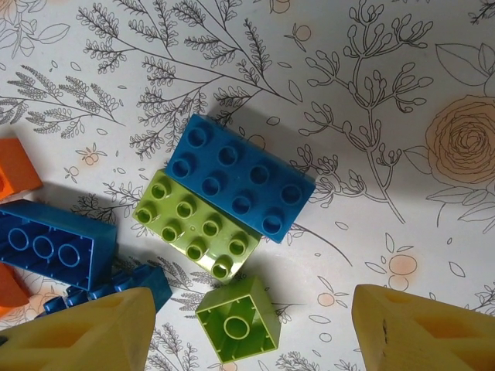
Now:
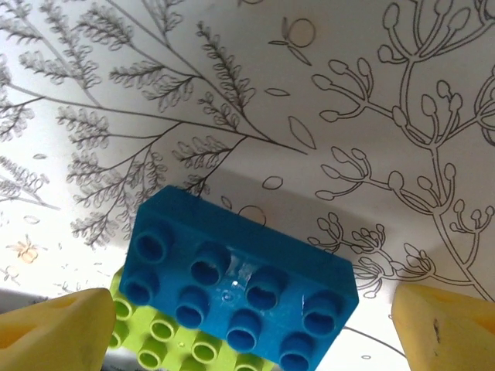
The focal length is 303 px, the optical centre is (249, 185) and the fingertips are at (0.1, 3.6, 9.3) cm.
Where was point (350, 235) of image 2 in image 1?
[317, 160]
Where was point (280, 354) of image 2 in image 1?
[263, 218]
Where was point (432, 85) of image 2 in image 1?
[371, 72]
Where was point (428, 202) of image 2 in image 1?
[364, 143]
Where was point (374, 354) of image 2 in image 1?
[323, 252]
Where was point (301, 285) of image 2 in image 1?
[283, 175]
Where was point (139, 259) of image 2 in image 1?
[187, 144]
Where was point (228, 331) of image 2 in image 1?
[233, 200]
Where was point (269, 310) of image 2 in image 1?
[261, 185]
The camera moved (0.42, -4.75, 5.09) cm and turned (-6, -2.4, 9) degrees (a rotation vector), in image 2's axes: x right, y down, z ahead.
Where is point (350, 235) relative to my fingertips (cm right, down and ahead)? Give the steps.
In image 1: (317, 160)
Lens distortion: small
Without the rotation = (317, 160) rotated by (6, 2.4, -9) degrees = (324, 116)
Disparity in y = 116 - 235 = -119 px
Pixels from centre = 116 - 185 = -69 px
Depth = (focal length × move down - pixels from centre × move ahead) / disparity = (303 × (-4.75) - (-69) × 5.09) / (-119) = (-1439.25 - (-351.21)) / (-119) = -1088.04 / (-119) = 9.1 cm
Right of the camera = (x - centre x) × depth / focal length = (350 - 249) × 9.1 / 303 = 3.0 cm
Down from the camera = (y - centre y) × depth / focal length = (235 - 185) × 9.1 / 303 = 1.5 cm
Offset = (right, down, depth) - fingertips = (3.0, 1.5, 9.1) - (0.1, 3.6, 9.3) = (2.9, -2.1, -0.2) cm
If I closed now, would that point be between the fingertips? no
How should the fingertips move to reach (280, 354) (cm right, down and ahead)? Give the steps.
In image 1: (263, 218)
Lens distortion: small
Without the rotation = (263, 218) rotated by (6, 2.4, -9) degrees = (278, 183)
Disparity in y = 183 - 354 = -171 px
Pixels from centre = 183 - 185 = -2 px
Depth = (focal length × move down - pixels from centre × move ahead) / disparity = (303 × (-4.75) - (-2) × 5.09) / (-171) = (-1439.25 - (-10.18)) / (-171) = -1429.07 / (-171) = 8.4 cm
Right of the camera = (x - centre x) × depth / focal length = (280 - 249) × 8.4 / 303 = 0.9 cm
Down from the camera = (y - centre y) × depth / focal length = (354 - 185) × 8.4 / 303 = 4.7 cm
Offset = (right, down, depth) - fingertips = (0.9, 4.7, 8.4) - (0.1, 3.6, 9.3) = (0.8, 1.1, -0.9) cm
If I closed now, would that point be between the fingertips? yes
